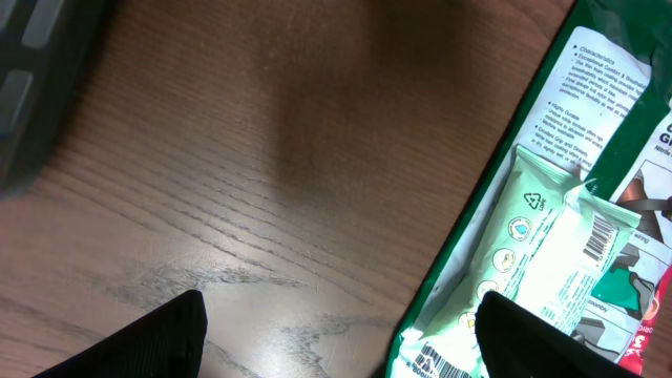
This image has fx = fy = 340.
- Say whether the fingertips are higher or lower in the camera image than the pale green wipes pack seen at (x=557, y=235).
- lower
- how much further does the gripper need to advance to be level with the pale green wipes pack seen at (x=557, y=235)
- 8.3 centimeters
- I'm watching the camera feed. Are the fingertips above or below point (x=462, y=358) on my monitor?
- above
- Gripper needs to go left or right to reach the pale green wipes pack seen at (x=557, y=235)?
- right
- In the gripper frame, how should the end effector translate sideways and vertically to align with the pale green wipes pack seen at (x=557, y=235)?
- 11.9 centimeters to the right; 3.1 centimeters down
